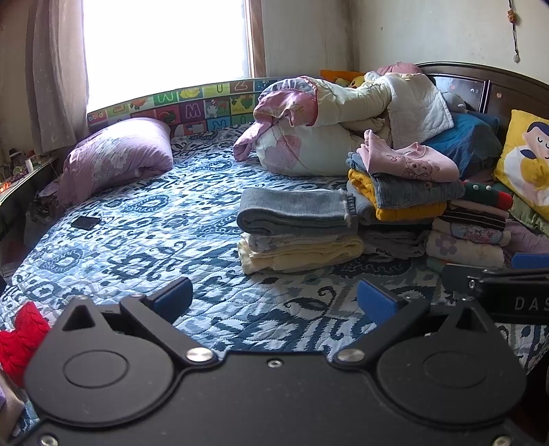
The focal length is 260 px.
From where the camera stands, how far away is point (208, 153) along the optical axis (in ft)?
4.745

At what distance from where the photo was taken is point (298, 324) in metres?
0.446

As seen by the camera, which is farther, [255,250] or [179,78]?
[179,78]

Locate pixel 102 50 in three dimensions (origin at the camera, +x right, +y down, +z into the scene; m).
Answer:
(-1.184, -1.167, 1.134)

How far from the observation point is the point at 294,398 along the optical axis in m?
0.044

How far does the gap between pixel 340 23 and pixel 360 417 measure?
7.283 feet

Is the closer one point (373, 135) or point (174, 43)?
point (373, 135)

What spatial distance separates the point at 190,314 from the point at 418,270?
52.0cm

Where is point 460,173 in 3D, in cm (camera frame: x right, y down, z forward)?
(63.3, -16.6, 69.8)

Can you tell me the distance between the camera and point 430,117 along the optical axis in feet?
2.626

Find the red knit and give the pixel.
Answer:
(20, 336)

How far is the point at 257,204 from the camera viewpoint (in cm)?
52.2

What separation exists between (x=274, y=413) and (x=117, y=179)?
1.320m

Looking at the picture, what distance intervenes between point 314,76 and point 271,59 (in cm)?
35.2

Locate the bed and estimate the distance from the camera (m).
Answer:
(144,219), 0.817 m

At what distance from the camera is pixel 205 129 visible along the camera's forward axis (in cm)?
166.3

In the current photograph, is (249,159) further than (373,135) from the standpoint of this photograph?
Yes

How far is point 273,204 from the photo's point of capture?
21.30 inches

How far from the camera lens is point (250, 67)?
155.5cm
